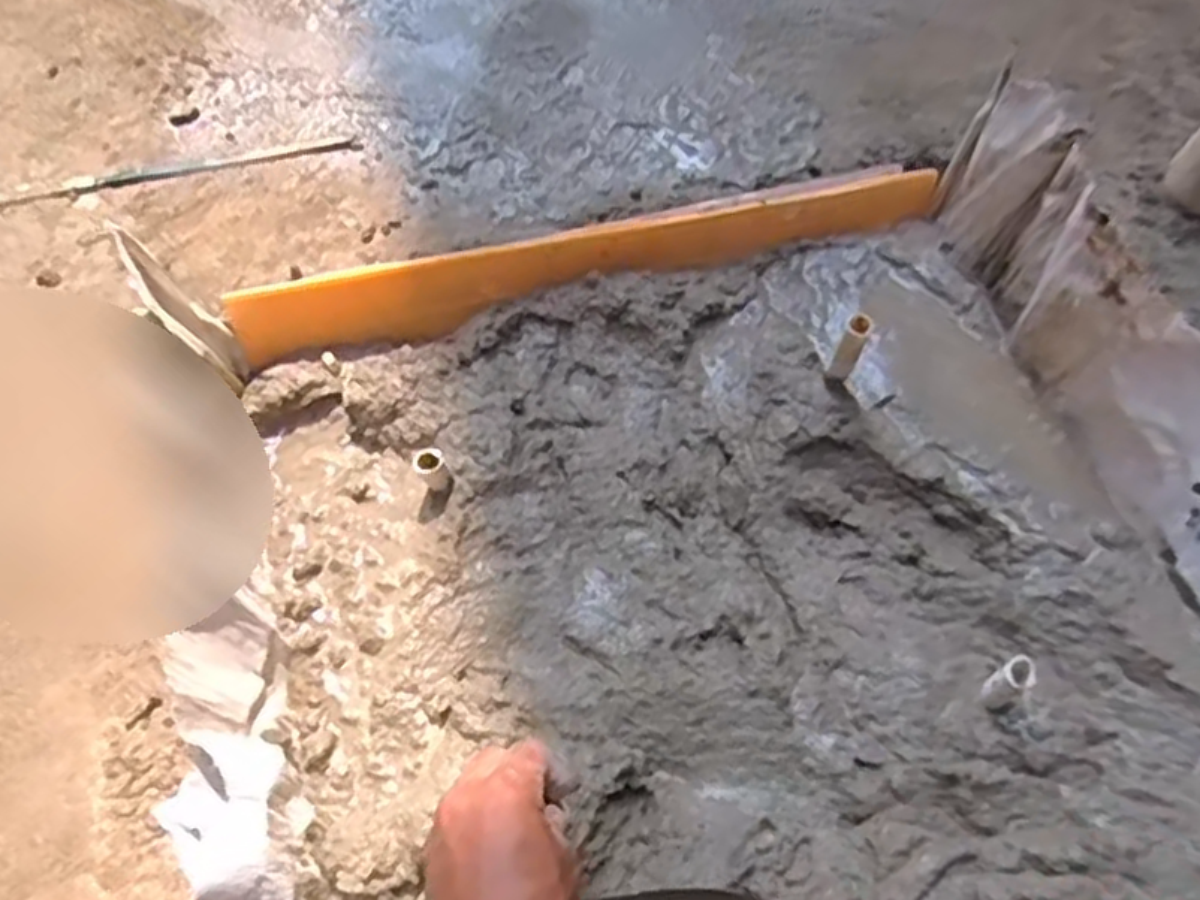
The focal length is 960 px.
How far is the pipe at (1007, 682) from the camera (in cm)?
54.5
